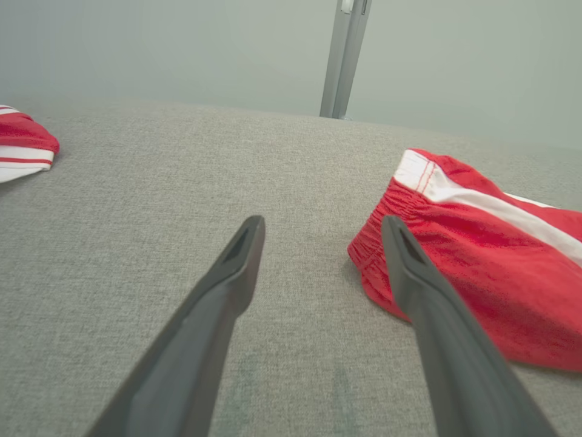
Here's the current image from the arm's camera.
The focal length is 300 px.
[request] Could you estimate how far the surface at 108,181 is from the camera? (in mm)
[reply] 240mm
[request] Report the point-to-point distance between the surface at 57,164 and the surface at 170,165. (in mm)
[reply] 89mm
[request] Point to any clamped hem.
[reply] not in frame
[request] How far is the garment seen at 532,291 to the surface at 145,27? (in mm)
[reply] 729mm
